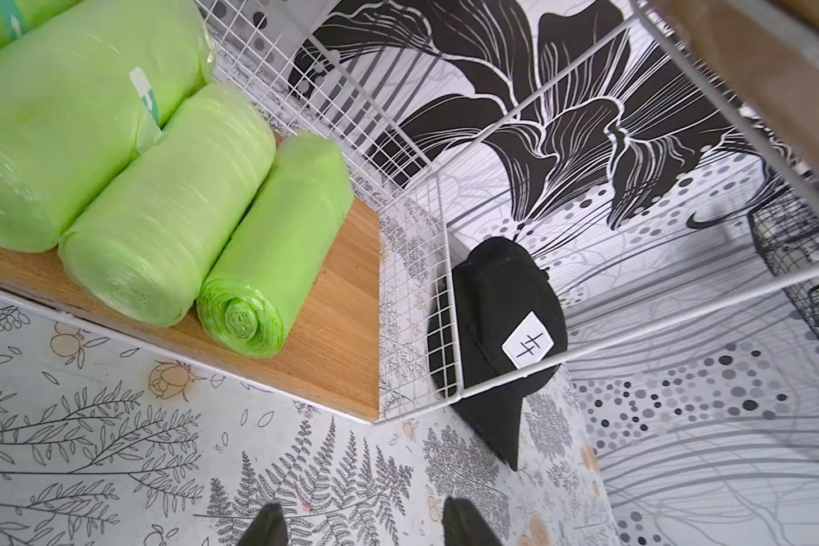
Operator: Would panning the wrist camera slightly right bring the outer green roll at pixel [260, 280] nearer the image centre?
Robot: no
Operator: Sweeping your eyes across from the left edge, would the outer green roll be seen before or after the midpoint?
Robot: before
